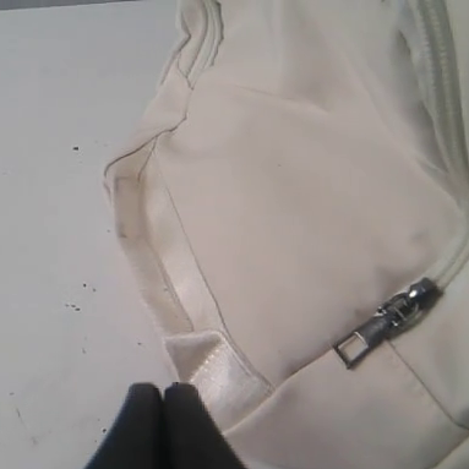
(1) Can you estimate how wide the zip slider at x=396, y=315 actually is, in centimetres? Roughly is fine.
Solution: roughly 1 centimetre
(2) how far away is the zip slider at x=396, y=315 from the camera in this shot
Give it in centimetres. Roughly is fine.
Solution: 21 centimetres, roughly.
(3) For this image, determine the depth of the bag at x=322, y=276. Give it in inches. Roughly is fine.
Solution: I'd estimate 9 inches.
